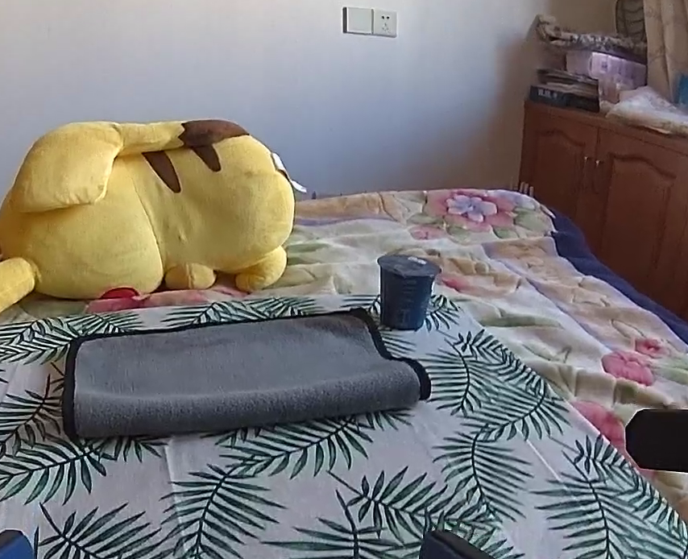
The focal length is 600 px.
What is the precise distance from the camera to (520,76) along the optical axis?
1911mm

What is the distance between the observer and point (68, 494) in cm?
34.0

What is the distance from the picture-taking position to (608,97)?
1.648 metres

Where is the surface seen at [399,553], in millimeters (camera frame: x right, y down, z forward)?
(37, 158, 326)

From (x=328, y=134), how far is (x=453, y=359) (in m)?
1.329

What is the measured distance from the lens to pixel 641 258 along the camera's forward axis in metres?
1.507

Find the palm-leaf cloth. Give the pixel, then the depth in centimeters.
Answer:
(225, 532), 32.9 centimeters

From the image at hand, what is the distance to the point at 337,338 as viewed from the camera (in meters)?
0.575

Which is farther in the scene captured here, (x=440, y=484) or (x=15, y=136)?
(x=15, y=136)

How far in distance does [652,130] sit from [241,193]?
1239 millimetres

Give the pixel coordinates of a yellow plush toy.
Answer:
(145, 210)

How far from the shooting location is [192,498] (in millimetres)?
354

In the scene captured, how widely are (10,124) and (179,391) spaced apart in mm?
1403

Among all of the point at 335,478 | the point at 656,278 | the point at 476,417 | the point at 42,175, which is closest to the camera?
the point at 335,478

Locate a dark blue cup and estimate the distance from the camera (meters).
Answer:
(404, 292), 0.617 meters

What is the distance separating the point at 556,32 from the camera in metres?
1.794

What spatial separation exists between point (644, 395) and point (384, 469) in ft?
1.138

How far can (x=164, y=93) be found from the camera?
1600mm

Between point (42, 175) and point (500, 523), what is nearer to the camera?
point (500, 523)

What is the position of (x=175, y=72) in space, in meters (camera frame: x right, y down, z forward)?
(-0.447, -0.604, 1.589)
